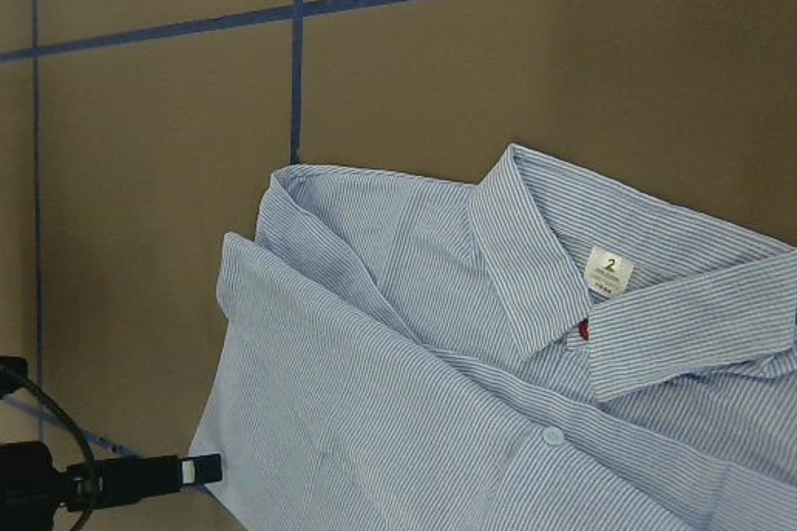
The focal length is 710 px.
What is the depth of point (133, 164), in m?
0.65
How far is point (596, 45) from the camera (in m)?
0.39
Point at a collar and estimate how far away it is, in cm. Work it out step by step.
Position in the image: (712, 303)
Edges: (476, 241), (774, 352)
Size in the image = sqrt((774 - 476)^2 + (352 - 241)^2) = 318 px
Actual size ≈ 17.1 cm
Depth = focal length * actual size / size in the image = 710 * 17.1 / 318 = 38.2 cm
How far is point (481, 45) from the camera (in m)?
0.43
